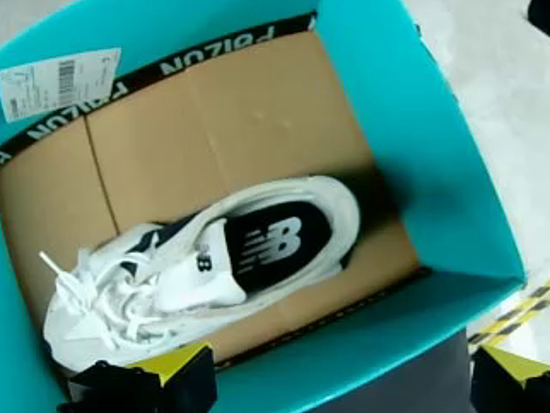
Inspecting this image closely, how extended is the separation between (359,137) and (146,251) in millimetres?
218

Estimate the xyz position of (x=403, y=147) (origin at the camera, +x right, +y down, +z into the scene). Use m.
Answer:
(0.100, -0.048, 0.270)

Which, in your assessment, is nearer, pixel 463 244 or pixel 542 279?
pixel 463 244

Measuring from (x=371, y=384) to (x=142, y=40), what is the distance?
1.238 feet

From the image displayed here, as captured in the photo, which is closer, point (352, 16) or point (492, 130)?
point (352, 16)

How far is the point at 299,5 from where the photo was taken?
303 mm

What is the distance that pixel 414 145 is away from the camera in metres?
0.254

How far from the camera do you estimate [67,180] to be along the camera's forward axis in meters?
0.327

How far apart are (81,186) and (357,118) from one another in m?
0.282

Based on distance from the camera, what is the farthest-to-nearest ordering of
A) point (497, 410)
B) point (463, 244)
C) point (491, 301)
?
point (463, 244)
point (491, 301)
point (497, 410)

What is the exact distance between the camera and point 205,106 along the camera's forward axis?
34.1cm

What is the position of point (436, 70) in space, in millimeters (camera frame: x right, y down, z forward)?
(93, -84, 191)

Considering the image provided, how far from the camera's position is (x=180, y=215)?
329 millimetres

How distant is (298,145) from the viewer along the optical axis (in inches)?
13.24

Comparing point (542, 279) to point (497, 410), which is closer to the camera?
point (497, 410)

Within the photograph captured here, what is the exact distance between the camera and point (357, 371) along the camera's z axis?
17.8cm

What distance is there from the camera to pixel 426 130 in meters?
0.230

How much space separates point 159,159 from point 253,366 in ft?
0.670

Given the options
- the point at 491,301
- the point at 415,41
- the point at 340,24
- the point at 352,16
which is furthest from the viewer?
the point at 340,24

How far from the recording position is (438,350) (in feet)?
1.056

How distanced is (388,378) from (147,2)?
392 millimetres

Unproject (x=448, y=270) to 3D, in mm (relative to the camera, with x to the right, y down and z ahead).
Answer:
(142, 53, 271)

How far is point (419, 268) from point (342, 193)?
0.155 meters
